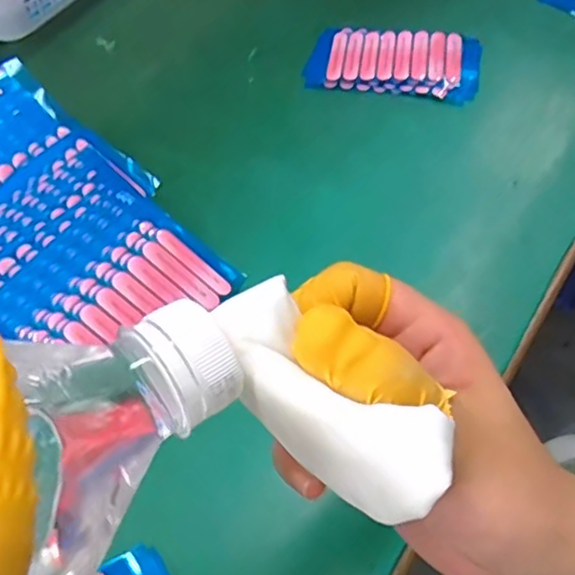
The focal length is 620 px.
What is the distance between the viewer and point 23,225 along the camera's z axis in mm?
354

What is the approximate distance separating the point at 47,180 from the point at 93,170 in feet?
0.087

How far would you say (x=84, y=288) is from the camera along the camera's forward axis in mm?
333

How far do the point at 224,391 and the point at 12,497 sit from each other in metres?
0.065

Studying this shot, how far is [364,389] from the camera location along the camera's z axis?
170 mm

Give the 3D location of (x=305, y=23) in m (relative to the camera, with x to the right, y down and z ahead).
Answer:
(0.014, -0.208, 0.492)

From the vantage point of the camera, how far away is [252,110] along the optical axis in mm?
438

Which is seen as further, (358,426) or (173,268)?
(173,268)

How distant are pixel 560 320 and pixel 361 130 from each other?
34.87 inches

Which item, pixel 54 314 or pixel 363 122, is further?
pixel 363 122

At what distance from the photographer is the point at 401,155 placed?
402 millimetres

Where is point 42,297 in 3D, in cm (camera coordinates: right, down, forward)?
(-12.8, 0.5, 33.2)

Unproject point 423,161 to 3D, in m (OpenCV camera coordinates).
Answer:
(0.088, -0.081, 0.400)

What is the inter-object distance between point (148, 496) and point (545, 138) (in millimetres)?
325

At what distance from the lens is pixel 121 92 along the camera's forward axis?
0.468 m

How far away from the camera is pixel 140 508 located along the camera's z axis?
302 mm

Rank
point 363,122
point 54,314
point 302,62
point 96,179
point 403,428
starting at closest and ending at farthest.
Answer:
1. point 403,428
2. point 54,314
3. point 96,179
4. point 363,122
5. point 302,62

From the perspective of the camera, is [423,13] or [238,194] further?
[423,13]

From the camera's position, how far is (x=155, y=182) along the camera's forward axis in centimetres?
41.0

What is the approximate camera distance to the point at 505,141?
16.01 inches

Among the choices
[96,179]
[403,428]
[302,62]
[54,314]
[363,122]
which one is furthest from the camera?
[302,62]

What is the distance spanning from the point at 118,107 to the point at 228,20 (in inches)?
4.75

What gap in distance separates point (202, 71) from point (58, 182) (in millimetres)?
162
